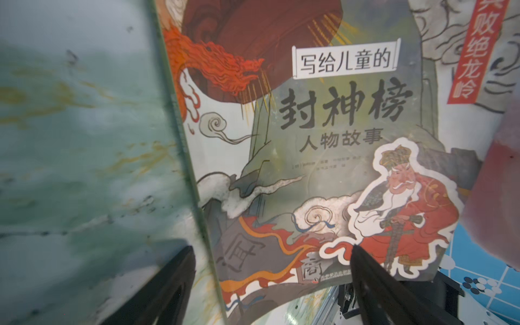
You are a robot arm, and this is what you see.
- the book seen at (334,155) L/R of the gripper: right
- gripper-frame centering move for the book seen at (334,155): 4 cm right and 4 cm up
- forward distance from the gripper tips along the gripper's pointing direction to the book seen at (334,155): 3 cm
